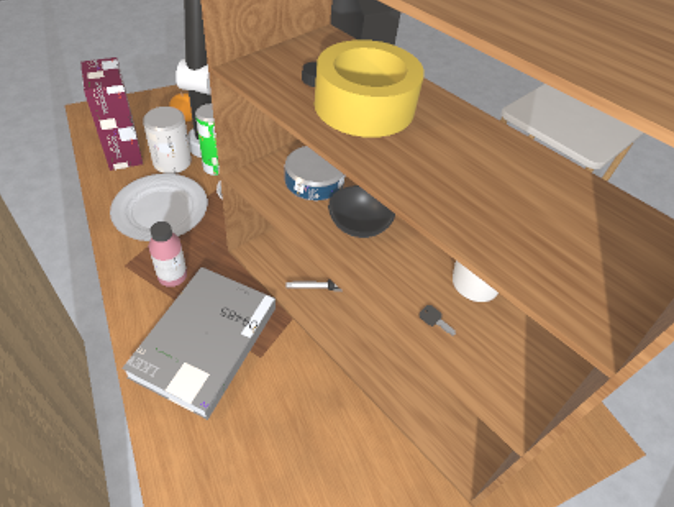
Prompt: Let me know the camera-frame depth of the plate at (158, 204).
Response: About 883 mm

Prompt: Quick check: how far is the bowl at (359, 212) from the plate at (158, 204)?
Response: About 417 mm

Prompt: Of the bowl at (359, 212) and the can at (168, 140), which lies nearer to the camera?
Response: The bowl

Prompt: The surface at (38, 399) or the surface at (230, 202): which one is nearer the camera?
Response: The surface at (230, 202)

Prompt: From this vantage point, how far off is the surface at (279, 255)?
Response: About 833 mm

